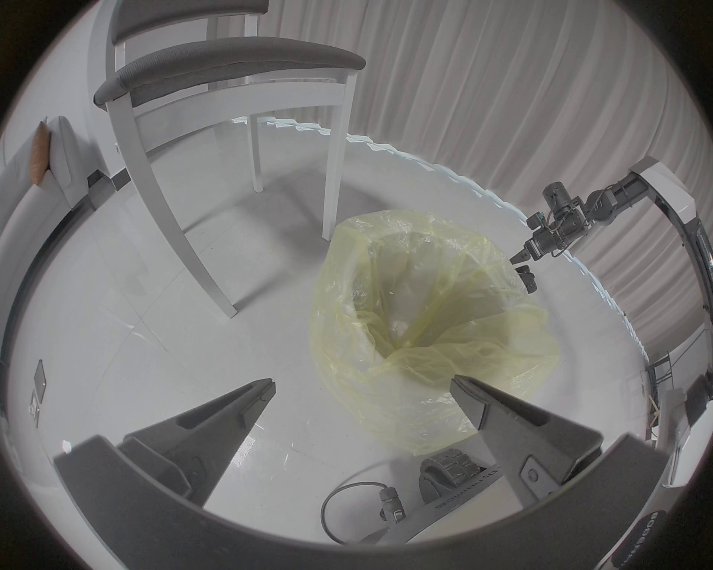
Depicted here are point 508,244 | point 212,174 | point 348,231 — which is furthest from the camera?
point 508,244

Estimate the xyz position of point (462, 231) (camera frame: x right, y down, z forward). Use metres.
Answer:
(0.158, -0.084, 0.261)

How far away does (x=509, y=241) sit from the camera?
805mm

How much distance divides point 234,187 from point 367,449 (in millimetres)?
927

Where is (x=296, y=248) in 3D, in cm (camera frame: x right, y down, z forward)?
(-17.0, -10.7, 51.7)

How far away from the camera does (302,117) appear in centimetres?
114.5

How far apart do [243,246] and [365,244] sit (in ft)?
1.407

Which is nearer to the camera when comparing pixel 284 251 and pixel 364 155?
pixel 284 251

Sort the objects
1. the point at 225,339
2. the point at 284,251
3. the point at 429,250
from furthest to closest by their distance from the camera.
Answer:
the point at 284,251, the point at 225,339, the point at 429,250

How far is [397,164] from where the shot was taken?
1.010 meters

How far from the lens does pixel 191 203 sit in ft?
1.807

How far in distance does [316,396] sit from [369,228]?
0.313 meters

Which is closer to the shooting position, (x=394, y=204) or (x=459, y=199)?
(x=394, y=204)

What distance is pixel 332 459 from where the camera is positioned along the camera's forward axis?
271 mm

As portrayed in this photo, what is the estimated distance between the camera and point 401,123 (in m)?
0.967

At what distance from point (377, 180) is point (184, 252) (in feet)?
2.724

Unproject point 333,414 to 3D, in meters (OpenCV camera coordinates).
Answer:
(-0.046, 0.241, 0.320)

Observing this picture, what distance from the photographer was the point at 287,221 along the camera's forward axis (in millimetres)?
569

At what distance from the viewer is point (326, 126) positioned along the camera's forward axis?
3.813ft

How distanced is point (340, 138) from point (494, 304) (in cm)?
39.9

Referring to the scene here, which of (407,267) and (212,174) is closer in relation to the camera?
(407,267)

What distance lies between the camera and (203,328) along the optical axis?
1.154 ft

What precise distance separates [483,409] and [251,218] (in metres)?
0.684
